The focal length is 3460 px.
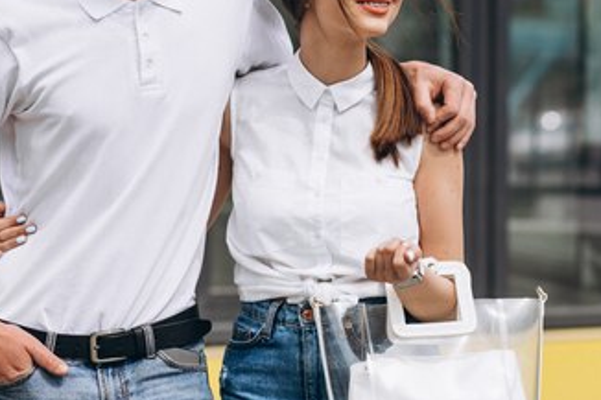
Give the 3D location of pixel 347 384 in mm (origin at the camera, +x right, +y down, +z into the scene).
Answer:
(71, 278, 5224)

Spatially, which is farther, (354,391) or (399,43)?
(399,43)

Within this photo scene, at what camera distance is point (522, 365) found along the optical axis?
5309mm

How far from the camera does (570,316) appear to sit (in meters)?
12.4

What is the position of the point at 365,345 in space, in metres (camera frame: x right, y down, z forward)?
(0.10, 0.22, 5.25)

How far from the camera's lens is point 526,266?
12.9 metres

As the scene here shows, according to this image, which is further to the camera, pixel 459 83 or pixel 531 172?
pixel 531 172

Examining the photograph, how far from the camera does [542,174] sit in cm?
1310

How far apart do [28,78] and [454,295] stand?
0.73 metres

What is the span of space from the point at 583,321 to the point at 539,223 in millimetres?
762

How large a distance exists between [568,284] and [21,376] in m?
7.87

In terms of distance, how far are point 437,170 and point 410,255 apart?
453 millimetres

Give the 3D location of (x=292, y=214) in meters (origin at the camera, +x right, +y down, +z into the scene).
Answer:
(-0.01, 0.02, 5.33)

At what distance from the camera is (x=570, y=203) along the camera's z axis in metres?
13.2

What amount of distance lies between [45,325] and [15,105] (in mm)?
336

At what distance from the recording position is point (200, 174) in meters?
5.34

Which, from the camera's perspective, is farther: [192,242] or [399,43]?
[399,43]

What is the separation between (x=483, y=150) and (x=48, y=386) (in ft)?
23.7

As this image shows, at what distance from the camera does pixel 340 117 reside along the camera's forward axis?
17.9 ft

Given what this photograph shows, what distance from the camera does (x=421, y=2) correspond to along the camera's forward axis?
12.6 m

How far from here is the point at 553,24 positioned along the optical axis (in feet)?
43.3
